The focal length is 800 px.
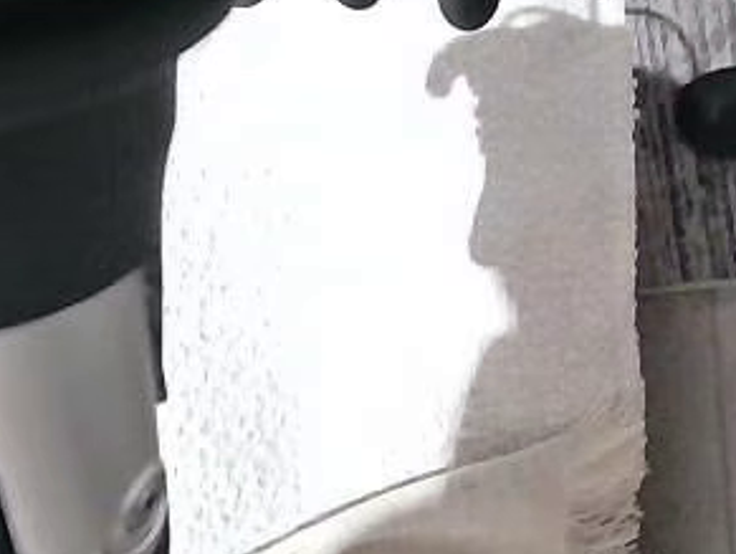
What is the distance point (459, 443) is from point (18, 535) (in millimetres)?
343

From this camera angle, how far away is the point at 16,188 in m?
0.07

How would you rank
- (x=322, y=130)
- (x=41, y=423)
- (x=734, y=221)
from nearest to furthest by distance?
(x=41, y=423), (x=322, y=130), (x=734, y=221)

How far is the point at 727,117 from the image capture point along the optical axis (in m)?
0.59

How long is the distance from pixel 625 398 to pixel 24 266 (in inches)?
16.42

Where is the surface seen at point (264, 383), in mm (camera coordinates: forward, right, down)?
(374, -48, 49)

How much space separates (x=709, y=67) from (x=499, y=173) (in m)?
0.31

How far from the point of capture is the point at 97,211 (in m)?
0.07

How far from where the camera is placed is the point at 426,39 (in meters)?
0.37

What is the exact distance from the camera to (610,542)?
0.45 metres

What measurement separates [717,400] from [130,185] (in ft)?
2.08

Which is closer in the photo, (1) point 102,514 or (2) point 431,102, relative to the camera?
(1) point 102,514

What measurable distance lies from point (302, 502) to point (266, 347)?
76 millimetres

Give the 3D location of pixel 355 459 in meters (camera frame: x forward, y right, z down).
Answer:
(0.394, -0.006, 0.087)

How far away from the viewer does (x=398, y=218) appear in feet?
1.25

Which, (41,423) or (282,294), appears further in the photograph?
(282,294)

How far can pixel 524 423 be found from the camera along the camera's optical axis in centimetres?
42.5

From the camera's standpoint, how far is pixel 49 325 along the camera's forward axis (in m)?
0.07

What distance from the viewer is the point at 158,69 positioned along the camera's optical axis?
7.2 centimetres

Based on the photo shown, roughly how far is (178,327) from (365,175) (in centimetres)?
11.0

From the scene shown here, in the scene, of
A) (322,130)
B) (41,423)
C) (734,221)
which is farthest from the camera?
(734,221)

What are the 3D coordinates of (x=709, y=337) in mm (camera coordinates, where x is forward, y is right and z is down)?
(624, 265, 46)

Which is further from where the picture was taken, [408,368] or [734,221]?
[734,221]
